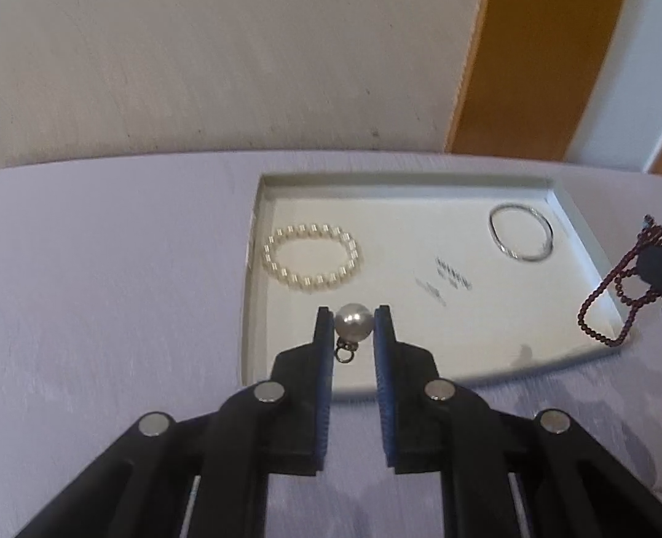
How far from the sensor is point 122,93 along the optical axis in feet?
1.083

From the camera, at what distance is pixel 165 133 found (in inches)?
14.85

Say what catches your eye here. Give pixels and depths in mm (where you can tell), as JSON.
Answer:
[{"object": "pearl bracelet", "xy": [311, 254]}, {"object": "tray", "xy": [251, 330], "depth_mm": 247}, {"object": "worktop", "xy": [67, 318], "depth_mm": 249}]

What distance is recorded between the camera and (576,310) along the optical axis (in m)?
0.269

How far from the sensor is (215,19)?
281 millimetres

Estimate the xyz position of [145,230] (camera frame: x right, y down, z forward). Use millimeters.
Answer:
(-166, -30, 307)

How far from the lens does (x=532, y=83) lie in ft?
1.047

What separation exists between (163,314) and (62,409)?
0.112m

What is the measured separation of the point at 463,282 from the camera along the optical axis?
286 mm

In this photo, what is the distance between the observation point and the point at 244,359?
0.223 meters

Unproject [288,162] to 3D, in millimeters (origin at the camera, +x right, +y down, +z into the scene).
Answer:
(-44, -107, 370)

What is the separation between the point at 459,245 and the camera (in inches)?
12.16

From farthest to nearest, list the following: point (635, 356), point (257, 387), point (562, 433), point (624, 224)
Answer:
point (624, 224) → point (635, 356) → point (257, 387) → point (562, 433)

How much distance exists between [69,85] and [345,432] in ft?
1.430

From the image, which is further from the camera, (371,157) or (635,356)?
(371,157)

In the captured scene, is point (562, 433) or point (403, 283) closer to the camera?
point (562, 433)

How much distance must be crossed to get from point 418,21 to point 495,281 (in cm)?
24.6

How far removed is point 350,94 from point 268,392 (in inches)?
13.50
